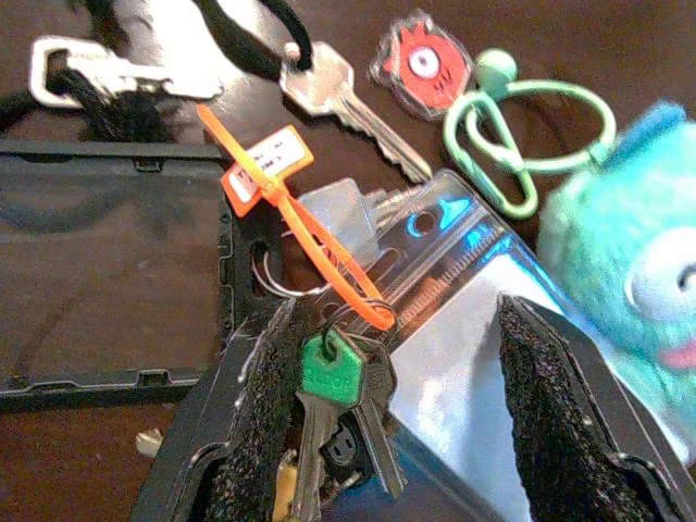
Q1. With pixel rows counted downward from the top edge, which has the larger row number, the silver key @ (322,89) or the green-capped key @ (330,377)?
[A] the silver key [B] the green-capped key
A1. [B]

Q2. To drag a selection box from the center of the silver key @ (322,89) to the center of the green-capped key @ (330,377) in top-origin pixel coordinates, would the y displacement be positive or negative?
[A] positive [B] negative
A2. [A]

